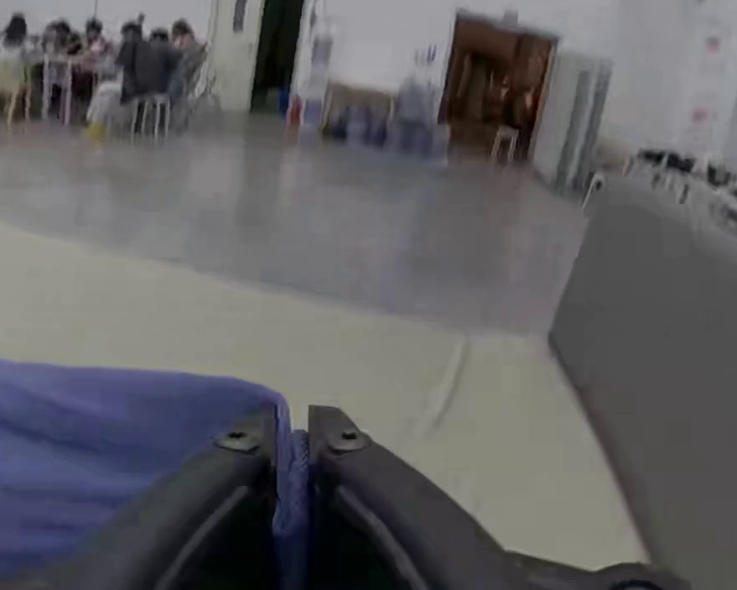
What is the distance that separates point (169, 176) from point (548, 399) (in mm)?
3334

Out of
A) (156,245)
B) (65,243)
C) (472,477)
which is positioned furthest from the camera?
(156,245)

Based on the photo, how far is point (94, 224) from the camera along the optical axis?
244.5 centimetres

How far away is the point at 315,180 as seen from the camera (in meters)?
4.228

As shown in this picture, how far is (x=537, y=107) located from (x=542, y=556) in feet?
24.624

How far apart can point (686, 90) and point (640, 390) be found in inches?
310.37

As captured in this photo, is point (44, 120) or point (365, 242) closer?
point (365, 242)

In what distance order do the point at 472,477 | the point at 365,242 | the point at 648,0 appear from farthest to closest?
1. the point at 648,0
2. the point at 365,242
3. the point at 472,477

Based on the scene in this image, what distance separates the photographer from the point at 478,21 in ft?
19.783

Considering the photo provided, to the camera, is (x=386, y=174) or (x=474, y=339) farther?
(x=386, y=174)

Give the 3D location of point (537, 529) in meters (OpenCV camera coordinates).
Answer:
(0.300, 0.411, 0.750)

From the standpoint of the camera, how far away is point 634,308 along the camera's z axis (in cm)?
93.4

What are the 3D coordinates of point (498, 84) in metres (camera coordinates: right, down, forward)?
(2.142, -3.187, 6.849)

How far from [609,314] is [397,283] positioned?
1734 millimetres

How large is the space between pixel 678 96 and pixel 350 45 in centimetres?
542.3

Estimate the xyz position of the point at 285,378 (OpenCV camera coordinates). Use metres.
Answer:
(-0.168, 0.176, 0.981)

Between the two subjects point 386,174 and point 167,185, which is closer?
point 167,185

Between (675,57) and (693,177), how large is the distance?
3290mm

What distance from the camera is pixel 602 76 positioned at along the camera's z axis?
534.6 centimetres

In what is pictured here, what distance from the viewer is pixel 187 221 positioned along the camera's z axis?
9.249ft

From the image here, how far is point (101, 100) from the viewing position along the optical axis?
12.352 feet

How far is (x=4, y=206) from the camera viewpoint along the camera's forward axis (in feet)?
7.569

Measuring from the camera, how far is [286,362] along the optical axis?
1.030 m
